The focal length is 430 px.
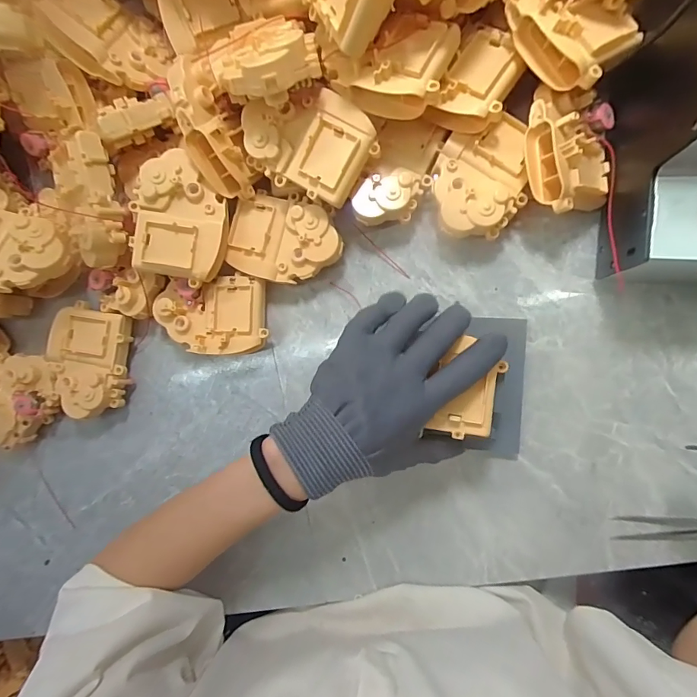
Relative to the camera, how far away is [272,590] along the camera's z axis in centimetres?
39.9

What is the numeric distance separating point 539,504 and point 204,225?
35.3cm

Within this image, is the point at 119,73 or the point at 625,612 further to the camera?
the point at 625,612

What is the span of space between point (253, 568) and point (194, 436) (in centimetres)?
13.6

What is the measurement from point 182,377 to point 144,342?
0.170 feet

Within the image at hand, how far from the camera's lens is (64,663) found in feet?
0.838

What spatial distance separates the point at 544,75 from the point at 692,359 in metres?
0.238

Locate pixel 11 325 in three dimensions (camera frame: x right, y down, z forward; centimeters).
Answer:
(-33.3, -2.3, 42.0)

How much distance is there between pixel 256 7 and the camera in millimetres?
327

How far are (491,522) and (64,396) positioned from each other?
388 millimetres

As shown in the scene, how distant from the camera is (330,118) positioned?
0.308 metres

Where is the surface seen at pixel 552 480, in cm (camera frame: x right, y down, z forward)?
(16.6, 10.8, 34.6)

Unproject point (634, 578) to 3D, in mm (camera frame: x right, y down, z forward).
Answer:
(383, 308, 568)

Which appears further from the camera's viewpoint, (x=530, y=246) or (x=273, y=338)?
(x=273, y=338)

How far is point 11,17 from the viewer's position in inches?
12.82

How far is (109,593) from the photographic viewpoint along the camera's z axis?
0.291 m

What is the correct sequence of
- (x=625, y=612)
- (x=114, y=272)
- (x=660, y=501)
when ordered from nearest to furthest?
1. (x=660, y=501)
2. (x=114, y=272)
3. (x=625, y=612)

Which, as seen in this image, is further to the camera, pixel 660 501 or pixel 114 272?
pixel 114 272

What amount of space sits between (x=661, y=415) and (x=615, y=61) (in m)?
0.253

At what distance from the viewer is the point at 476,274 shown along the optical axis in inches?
13.96

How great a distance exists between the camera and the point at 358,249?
37.0 cm

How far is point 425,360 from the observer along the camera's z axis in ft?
0.890

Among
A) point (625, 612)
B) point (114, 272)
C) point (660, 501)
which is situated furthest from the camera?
point (625, 612)
